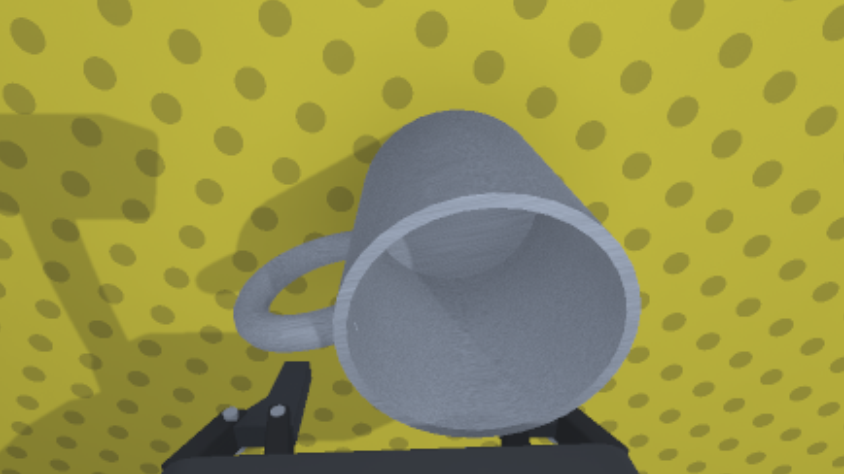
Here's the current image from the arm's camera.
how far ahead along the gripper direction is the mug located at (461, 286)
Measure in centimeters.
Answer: 1.4 cm
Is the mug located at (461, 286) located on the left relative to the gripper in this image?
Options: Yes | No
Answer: No
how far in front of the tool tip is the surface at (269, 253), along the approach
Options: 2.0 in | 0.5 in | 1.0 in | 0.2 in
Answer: 1.0 in
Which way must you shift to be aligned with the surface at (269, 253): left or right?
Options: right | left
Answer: left
